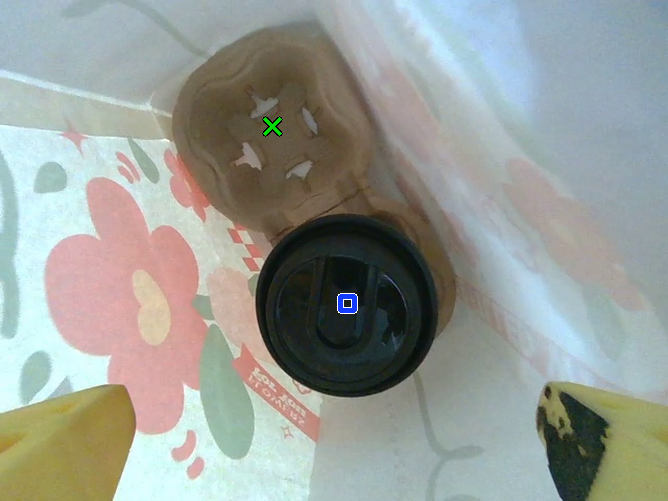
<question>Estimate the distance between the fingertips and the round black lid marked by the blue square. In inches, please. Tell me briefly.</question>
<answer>Around 3.7 in, I'd say.</answer>
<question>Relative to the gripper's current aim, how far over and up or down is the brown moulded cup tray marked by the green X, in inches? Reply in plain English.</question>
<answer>1.7 in left and 1.0 in up to line up with the brown moulded cup tray marked by the green X.</answer>
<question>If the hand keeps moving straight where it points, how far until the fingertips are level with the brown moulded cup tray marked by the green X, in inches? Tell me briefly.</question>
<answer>Estimated 8.9 in.</answer>
